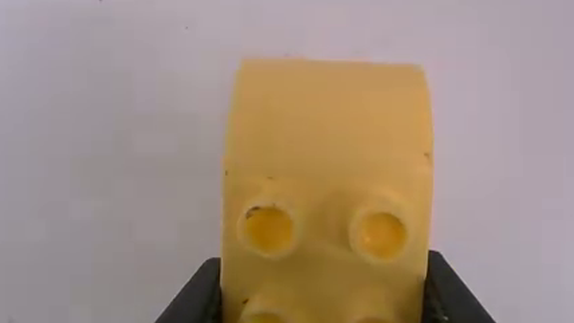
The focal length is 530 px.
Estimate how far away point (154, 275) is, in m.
0.146
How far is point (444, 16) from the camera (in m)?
0.160
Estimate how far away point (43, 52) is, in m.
0.146
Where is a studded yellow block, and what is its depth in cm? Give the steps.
Position in the image: (327, 144)
Edges: (225, 210), (430, 219)
Span in the image = sqrt((430 - 225)^2 + (219 - 210)^2) = 205 px
Actual span: about 3.0 cm
Distance from the camera = focal length * actual span / span in the image = 530 * 3.0 / 205 = 7.8 cm
